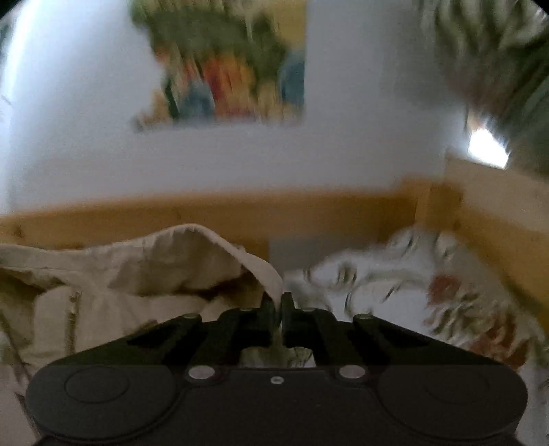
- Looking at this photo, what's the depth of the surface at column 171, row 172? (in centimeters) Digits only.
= 31.5
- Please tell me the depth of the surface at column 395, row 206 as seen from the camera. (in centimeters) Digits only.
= 30.9
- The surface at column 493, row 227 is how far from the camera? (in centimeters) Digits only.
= 24.2
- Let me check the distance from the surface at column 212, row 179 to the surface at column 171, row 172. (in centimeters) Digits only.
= 5.7
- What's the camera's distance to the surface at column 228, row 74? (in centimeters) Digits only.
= 28.7
